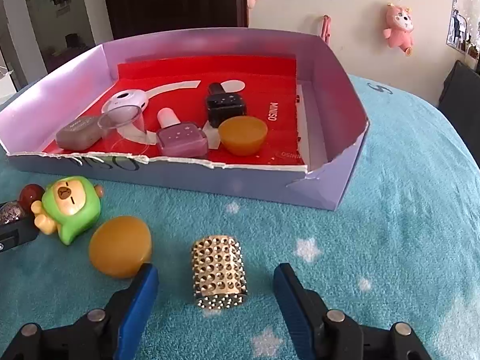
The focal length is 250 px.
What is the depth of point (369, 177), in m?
0.160
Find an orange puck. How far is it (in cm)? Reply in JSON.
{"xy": [244, 134], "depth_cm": 16.9}
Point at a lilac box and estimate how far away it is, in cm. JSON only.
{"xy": [334, 124], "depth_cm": 15.9}
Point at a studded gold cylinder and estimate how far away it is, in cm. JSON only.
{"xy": [217, 259], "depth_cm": 10.9}
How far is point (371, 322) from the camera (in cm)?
9.7
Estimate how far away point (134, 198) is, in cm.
16.4
